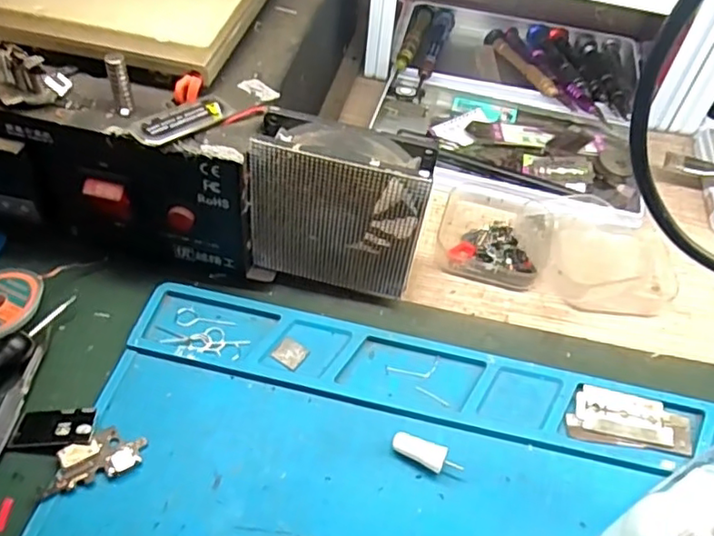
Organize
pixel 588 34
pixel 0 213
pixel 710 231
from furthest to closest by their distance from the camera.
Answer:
pixel 588 34 > pixel 710 231 > pixel 0 213

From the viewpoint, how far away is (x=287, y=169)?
0.266 m

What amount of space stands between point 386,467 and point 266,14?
24.0 centimetres

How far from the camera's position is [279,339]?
0.974ft

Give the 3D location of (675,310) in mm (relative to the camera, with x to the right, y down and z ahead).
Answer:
(174, 23, 336)

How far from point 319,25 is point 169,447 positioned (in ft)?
0.779

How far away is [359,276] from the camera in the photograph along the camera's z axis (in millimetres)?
310

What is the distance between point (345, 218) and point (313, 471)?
112mm

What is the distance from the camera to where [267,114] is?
275 millimetres

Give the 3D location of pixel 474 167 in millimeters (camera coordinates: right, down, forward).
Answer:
(76, -65, 396)

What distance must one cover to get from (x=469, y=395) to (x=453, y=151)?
0.179 meters

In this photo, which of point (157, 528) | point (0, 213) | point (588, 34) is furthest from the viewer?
point (588, 34)

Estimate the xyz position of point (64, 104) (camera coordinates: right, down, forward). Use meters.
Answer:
(-0.126, -0.070, 0.266)

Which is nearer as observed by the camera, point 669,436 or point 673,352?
point 669,436

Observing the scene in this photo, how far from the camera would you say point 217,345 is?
294mm

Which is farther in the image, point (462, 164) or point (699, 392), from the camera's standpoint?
point (462, 164)

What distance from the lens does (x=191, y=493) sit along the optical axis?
0.250 meters

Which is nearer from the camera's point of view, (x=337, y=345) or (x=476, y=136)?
(x=337, y=345)

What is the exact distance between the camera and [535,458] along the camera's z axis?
0.271 meters

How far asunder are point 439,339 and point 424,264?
5.2 centimetres

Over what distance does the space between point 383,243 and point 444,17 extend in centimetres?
27.6

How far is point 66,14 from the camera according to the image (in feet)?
0.907

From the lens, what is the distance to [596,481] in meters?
0.267
